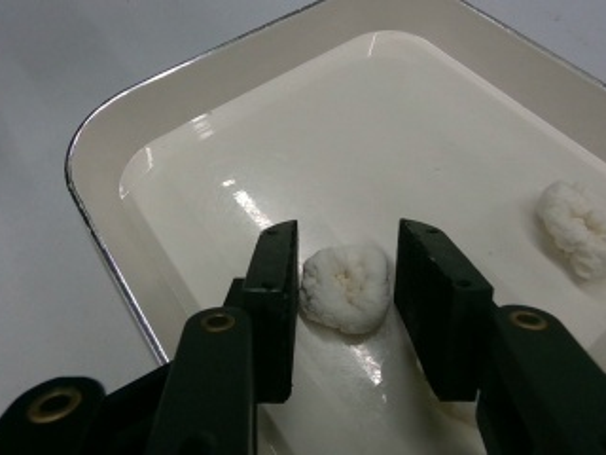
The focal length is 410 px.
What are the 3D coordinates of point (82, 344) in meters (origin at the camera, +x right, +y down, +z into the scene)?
(-0.059, 0.031, 0.111)

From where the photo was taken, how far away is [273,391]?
7.3cm

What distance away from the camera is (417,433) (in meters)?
0.09

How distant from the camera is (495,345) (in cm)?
6.3

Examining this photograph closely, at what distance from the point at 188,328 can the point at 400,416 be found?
0.06m

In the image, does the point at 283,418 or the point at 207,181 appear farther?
the point at 207,181

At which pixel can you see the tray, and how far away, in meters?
[103, 122], 0.130 meters

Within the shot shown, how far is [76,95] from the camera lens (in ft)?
0.53

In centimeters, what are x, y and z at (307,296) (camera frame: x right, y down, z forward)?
(0.1, 1.6, 9.4)

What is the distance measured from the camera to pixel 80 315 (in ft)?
0.38

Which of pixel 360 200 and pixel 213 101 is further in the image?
pixel 213 101

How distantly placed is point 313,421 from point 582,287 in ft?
0.26

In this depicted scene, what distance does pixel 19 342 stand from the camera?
0.367ft

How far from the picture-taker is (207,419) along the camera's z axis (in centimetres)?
4.8

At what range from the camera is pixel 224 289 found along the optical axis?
11.5 centimetres

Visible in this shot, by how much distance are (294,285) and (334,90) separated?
9.6cm

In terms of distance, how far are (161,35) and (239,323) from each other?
161 millimetres

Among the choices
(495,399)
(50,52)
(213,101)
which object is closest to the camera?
(495,399)
